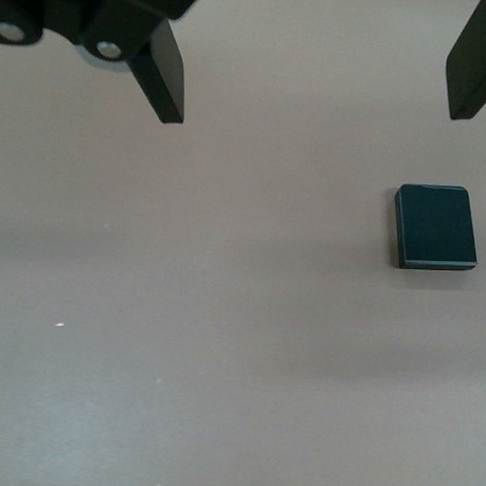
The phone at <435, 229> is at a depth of 426 millimetres.
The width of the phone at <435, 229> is 74 millimetres.
